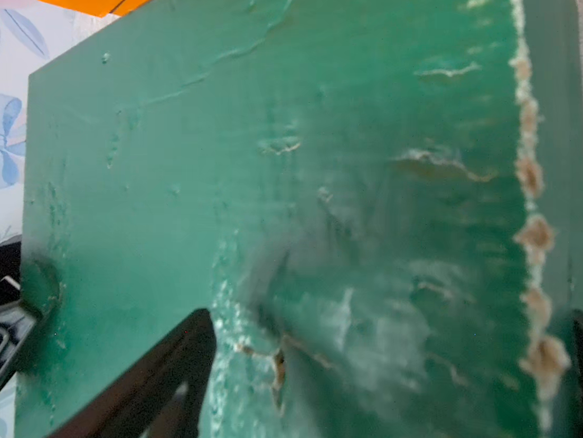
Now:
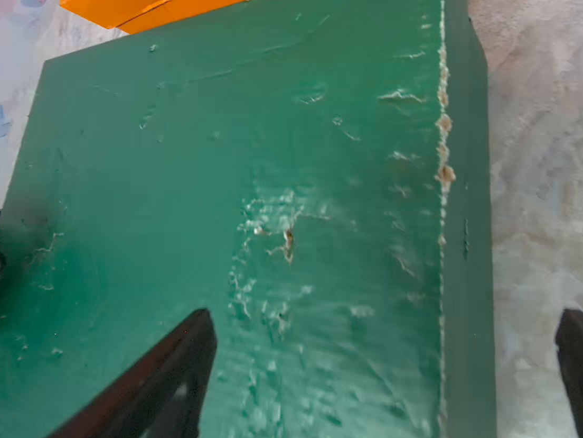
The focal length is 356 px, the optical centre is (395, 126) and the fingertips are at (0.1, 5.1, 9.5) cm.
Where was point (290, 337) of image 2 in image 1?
out of view
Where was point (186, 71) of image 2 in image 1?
[140, 91]
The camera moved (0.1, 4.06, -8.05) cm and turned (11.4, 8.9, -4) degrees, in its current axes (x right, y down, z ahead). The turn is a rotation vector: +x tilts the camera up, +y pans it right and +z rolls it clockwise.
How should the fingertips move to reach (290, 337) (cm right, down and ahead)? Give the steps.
Same point in image 1: out of view, so can't triangulate
Depth by eye: about 14.6 cm
Right of the camera: about -4.3 cm
Down from the camera: about 8.0 cm
From the fingertips = (right, down, depth) - fingertips = (-4.3, 8.0, 14.6) - (0.1, 5.1, 9.5) = (-4.4, 2.9, 5.1) cm
Between the fingers? no
